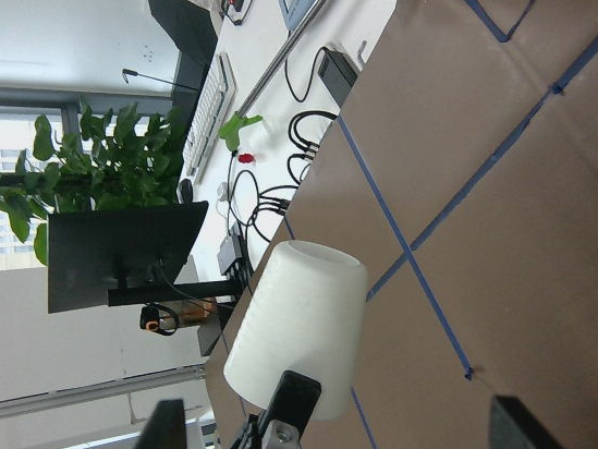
[request] distance from camera to point column 414, row 425 in centimetres? Leave out the unit.
[reply] 63.1
[request] Distance from camera: which is greater, point column 468, row 421 or point column 344, row 218?
[reply] point column 344, row 218
[request] Depth reading at point column 276, row 281 in centimetres? Leave out the unit.
[reply] 31.9
[request] How far is point column 583, row 92 from me, looking through this camera in centimetres? Leave out the unit.
[reply] 41.5
[request] Do you think point column 330, row 312 or point column 496, row 207 is closer to the camera?
[reply] point column 330, row 312
[request] Please estimate how far point column 468, row 421 lies from point column 496, row 207. Answer in centimetres. Leave out the unit.
[reply] 23.5
